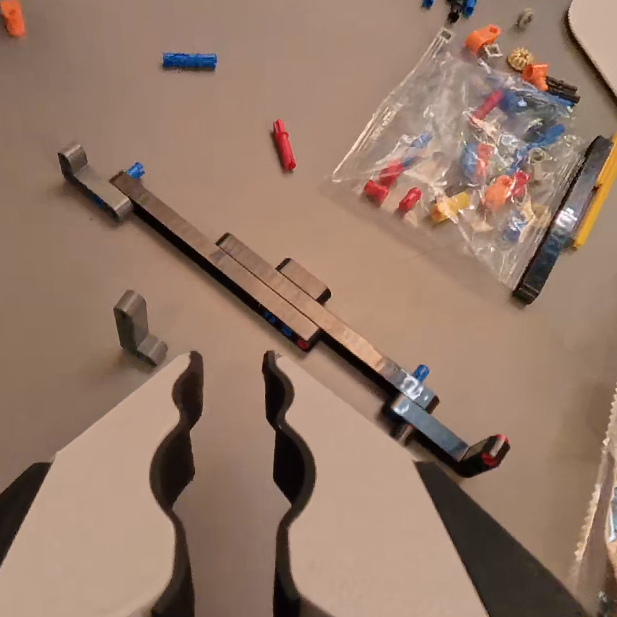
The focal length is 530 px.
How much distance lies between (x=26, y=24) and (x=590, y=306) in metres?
0.274

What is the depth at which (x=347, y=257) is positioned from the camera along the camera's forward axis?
229mm

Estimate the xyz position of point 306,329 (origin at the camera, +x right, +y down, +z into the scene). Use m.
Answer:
(-0.002, 0.010, 0.199)

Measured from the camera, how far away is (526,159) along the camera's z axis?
0.273m

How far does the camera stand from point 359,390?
0.657ft

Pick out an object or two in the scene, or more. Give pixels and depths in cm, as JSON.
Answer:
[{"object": "grey table", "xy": [13, 394], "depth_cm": 16.8}, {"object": "long black lego assembly", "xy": [260, 287], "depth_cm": 20.4}, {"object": "red pin", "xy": [283, 145], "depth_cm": 24.3}, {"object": "blue pin", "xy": [188, 60], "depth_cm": 25.6}, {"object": "small parts bag", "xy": [473, 160], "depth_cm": 26.7}, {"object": "loose grey L-piece", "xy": [137, 328], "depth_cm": 17.0}]

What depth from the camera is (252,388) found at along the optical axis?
0.190m

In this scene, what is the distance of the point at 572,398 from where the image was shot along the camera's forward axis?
22.1 cm

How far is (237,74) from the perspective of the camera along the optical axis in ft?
0.869

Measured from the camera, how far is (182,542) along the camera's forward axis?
72 millimetres

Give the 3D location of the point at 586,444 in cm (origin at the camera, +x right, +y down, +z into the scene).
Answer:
(10.4, 5.4, 21.2)

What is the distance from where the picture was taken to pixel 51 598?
0.060 metres
